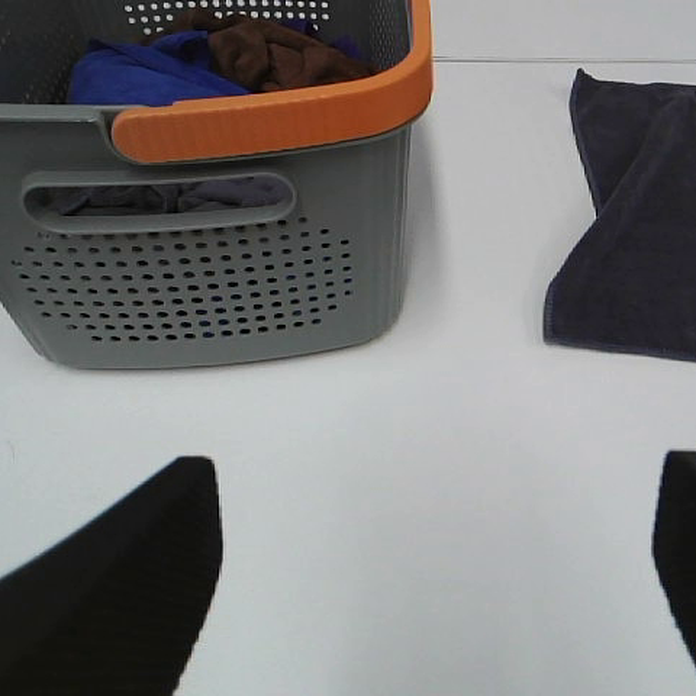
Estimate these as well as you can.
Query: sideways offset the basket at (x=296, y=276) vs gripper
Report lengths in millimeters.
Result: It's 72 mm to the left.
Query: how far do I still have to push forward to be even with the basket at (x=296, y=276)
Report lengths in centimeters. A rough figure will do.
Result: Roughly 27 cm.
